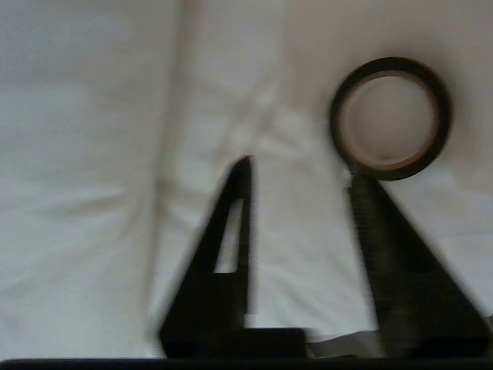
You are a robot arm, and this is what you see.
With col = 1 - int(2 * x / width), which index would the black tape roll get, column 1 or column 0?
column 0
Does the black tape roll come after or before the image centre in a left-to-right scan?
after
